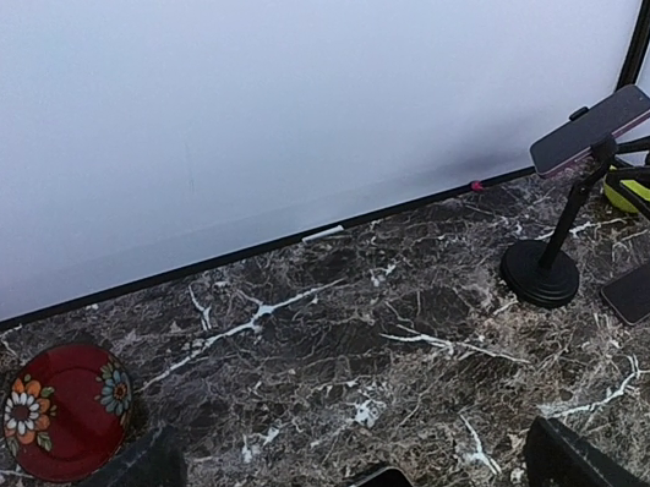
Scanning the gripper right-to-left across the camera view, does it line up with the phone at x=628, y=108 before or after crossing where it is now? Before
Someone sharing the camera's viewpoint is told to glance toward the phone. With 12 o'clock straight ahead, should they glance nearer 9 o'clock or 3 o'clock? 3 o'clock
